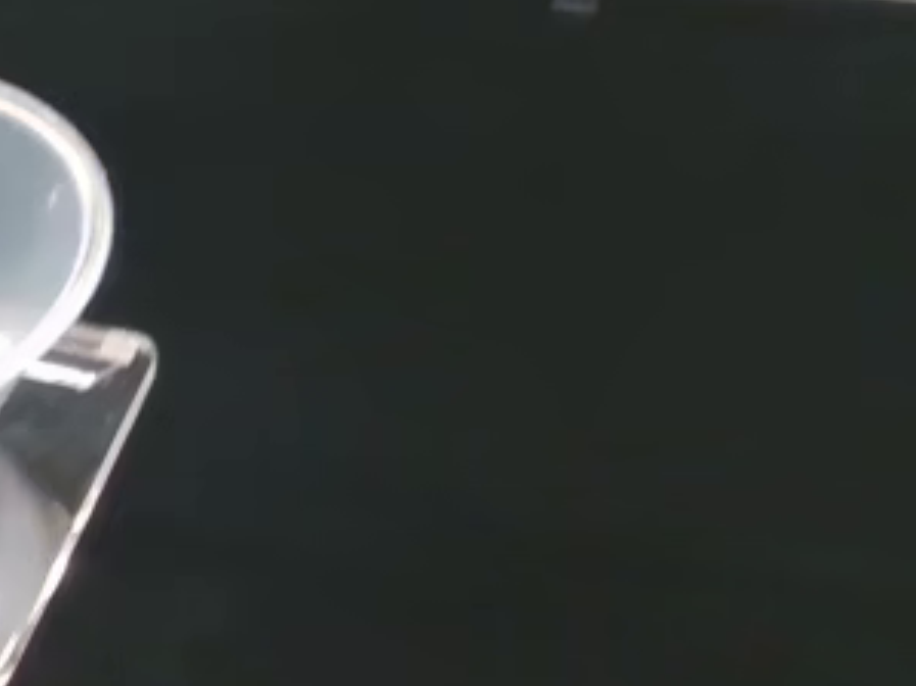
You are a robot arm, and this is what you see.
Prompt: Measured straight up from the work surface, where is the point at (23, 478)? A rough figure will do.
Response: ~179 millimeters

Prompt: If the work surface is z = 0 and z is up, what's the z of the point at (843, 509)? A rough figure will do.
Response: ~0 millimeters

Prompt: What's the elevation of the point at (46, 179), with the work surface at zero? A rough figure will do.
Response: ~218 millimeters

